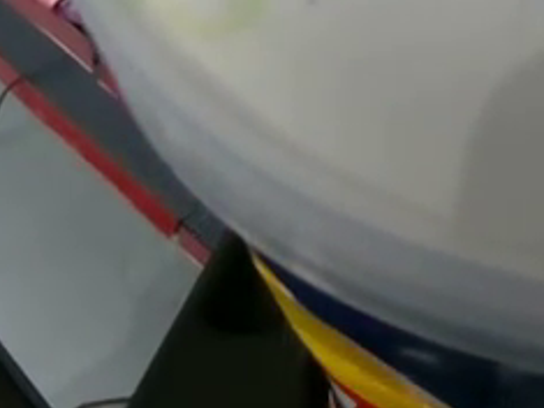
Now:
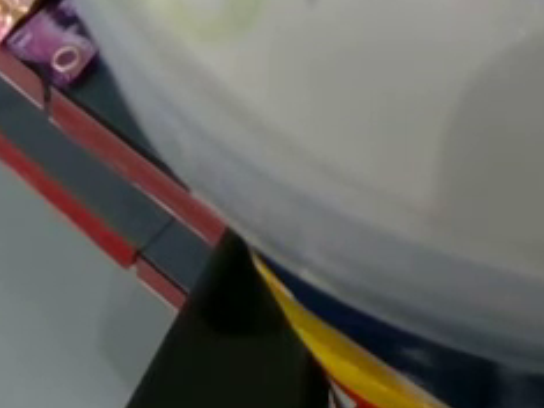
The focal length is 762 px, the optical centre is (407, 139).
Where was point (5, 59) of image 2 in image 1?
[57, 22]
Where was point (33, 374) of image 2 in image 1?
[76, 336]
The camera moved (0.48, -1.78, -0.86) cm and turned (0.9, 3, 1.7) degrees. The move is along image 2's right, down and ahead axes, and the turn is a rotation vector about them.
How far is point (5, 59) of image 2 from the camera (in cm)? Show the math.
Match in image 1: (57, 22)
Lens distortion: small
Corrected for the turn = (57, 22) rotated by (-0.9, -3, -1.7) degrees = (5, 43)
Disparity in y = 43 - 59 = -16 px
Pixels from centre = 43 - 139 = -96 px
Depth = (focal length * move down - pixels from centre * move ahead) / disparity = (762 * (-1.78) - (-96) * (-0.86)) / (-16) = (-1356.36 - 82.56) / (-16) = -1438.92 / (-16) = 89.9 cm
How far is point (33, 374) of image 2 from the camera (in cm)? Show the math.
Match in image 1: (76, 336)
Lens distortion: small
Corrected for the turn = (76, 336) rotated by (-0.9, -3, -1.7) degrees = (32, 364)
Disparity in y = 364 - 374 = -10 px
Pixels from centre = 364 - 139 = 225 px
Depth = (focal length * move down - pixels from centre * move ahead) / disparity = (762 * (-1.78) - 225 * (-0.86)) / (-10) = (-1356.36 - (-193.5)) / (-10) = -1162.86 / (-10) = 116.3 cm
